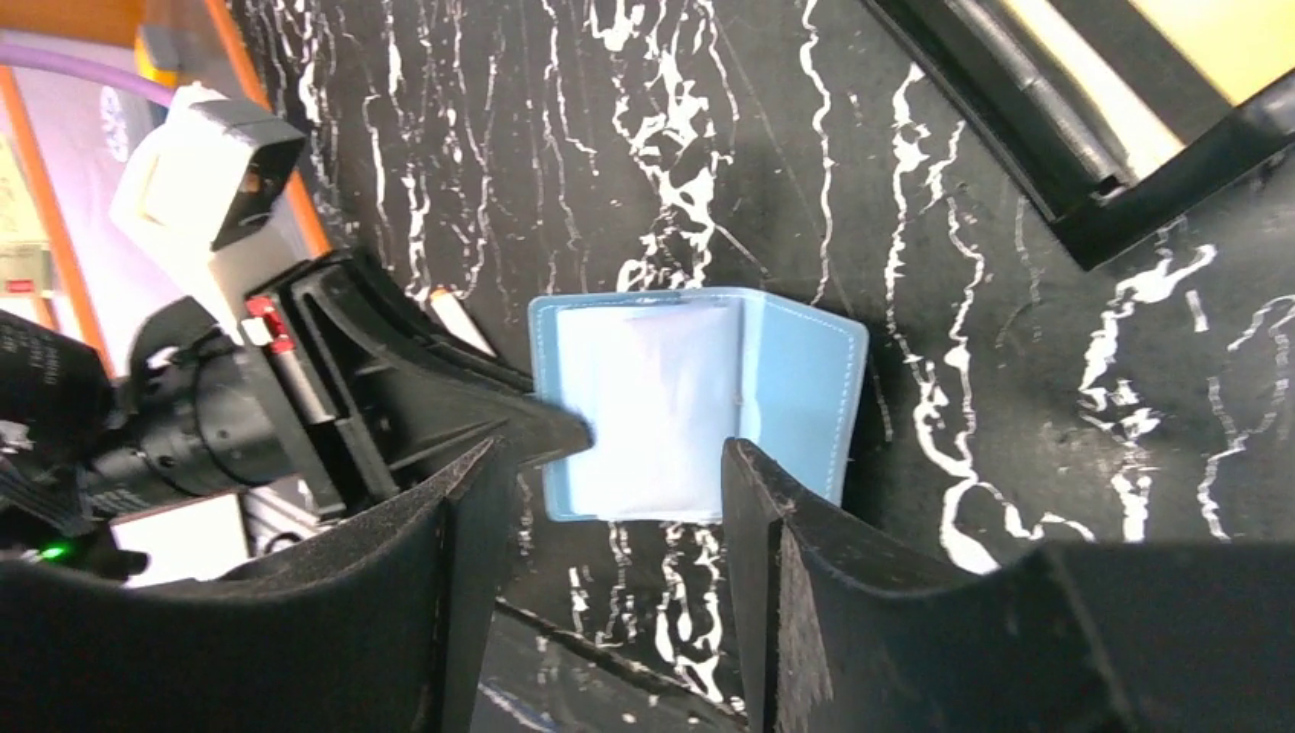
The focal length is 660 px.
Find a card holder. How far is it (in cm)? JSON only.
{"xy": [686, 367], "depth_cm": 26.1}
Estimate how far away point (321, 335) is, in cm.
22.8
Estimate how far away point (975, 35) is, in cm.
16.4
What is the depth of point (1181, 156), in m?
0.134
